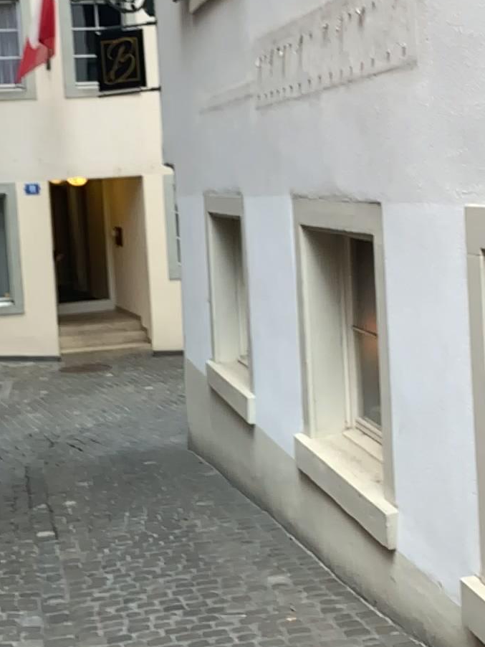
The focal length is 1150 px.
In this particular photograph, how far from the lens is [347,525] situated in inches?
190

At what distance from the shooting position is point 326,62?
4.62 meters

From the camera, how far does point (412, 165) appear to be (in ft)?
12.6

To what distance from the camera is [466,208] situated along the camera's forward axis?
330cm
